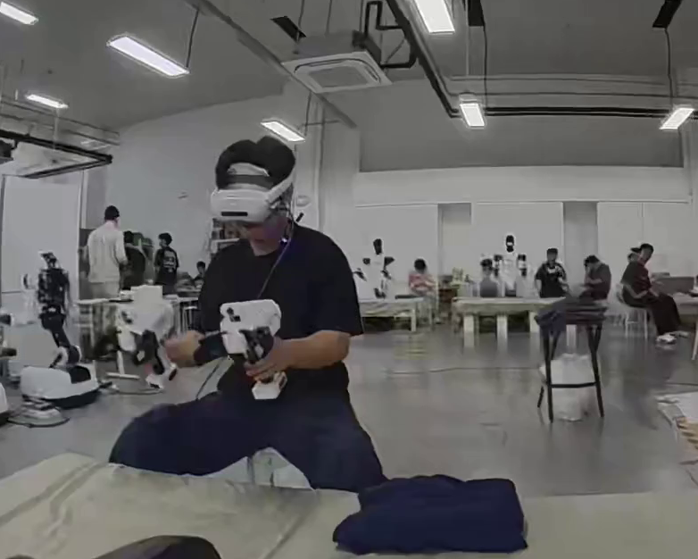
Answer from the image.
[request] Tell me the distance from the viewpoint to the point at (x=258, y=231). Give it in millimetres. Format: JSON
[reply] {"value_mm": 1394}
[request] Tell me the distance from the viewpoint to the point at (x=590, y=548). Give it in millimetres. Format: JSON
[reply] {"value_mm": 668}
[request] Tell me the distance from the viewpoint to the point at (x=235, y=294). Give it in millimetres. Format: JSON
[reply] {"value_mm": 1445}
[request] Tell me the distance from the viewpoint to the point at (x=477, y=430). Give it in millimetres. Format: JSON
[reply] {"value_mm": 2900}
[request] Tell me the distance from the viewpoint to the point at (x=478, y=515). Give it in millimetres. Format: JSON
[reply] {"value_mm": 755}
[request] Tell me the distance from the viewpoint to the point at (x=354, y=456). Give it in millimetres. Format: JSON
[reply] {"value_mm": 1178}
